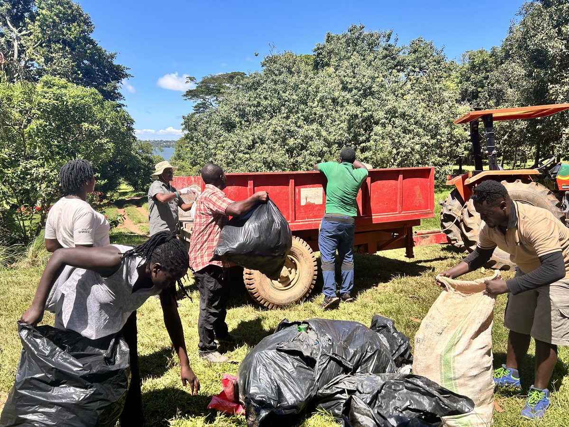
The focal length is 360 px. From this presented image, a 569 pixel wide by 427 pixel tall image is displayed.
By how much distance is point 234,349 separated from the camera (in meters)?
3.61

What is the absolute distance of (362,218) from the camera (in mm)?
5000

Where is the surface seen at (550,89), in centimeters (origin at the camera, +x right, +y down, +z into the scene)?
(901, -419, 1217)

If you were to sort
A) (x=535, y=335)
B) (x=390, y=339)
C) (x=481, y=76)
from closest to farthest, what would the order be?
1. (x=535, y=335)
2. (x=390, y=339)
3. (x=481, y=76)

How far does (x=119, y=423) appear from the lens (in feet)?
7.94

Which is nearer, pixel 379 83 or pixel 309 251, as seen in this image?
pixel 309 251

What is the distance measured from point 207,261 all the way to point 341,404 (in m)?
1.65

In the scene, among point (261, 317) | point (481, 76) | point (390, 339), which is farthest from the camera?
point (481, 76)

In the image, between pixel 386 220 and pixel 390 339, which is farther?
pixel 386 220

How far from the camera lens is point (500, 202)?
2256 mm

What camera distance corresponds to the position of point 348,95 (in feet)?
38.8

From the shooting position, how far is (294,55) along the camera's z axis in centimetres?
2688

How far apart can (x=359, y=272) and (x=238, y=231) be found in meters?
3.37

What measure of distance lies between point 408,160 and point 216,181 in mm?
9503

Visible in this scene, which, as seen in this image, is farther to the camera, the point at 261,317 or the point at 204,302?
the point at 261,317

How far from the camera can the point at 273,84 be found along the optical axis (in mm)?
17922

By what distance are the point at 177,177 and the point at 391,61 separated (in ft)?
81.5

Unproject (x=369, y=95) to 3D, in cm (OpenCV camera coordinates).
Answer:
(288, -402, 1221)

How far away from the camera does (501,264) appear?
5.66m

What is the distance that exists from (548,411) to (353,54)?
913 inches

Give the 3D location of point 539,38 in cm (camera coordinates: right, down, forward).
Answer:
(870, -597, 1226)

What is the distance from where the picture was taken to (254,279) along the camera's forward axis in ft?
14.4

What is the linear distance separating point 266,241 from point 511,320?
2.04 m
